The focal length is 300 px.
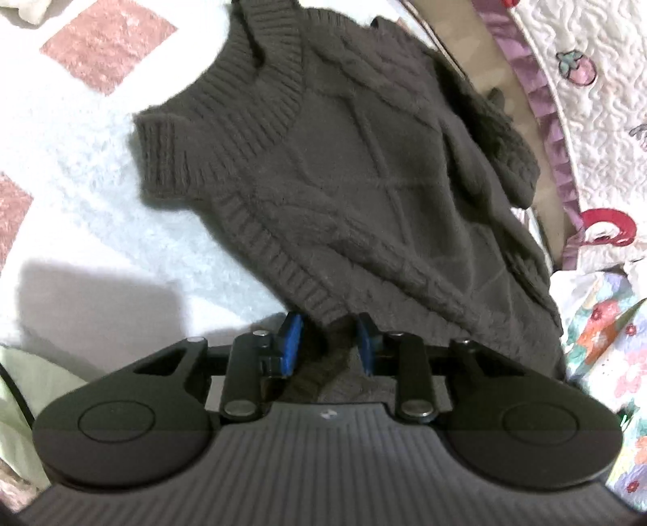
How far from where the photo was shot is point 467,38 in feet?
1.12

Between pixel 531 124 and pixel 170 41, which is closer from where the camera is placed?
pixel 170 41

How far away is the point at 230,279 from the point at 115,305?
0.201 ft

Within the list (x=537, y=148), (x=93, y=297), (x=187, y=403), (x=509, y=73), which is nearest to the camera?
(x=187, y=403)

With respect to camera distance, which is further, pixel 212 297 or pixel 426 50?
pixel 426 50

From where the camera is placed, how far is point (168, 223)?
13.2 centimetres

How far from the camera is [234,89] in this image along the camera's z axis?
14.8 cm

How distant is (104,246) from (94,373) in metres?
0.06

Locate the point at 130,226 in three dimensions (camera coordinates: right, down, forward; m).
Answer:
(-0.092, -0.011, 0.120)

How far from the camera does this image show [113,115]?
0.11 metres

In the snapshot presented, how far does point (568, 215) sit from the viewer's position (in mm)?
523

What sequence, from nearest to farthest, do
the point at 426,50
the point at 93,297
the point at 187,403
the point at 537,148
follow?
1. the point at 187,403
2. the point at 93,297
3. the point at 426,50
4. the point at 537,148

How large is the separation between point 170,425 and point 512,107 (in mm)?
584

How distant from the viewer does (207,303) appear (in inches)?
5.59

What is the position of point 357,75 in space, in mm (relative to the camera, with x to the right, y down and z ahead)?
(20, -119, 179)

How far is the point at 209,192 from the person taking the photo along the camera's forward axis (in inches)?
5.34

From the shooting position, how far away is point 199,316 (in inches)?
5.46

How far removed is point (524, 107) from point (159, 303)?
0.57m

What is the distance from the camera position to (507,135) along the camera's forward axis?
0.31m

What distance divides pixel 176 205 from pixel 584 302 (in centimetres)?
98.5

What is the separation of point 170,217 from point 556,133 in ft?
1.92

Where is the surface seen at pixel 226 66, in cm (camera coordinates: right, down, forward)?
(-6.0, -11.1, 15.0)
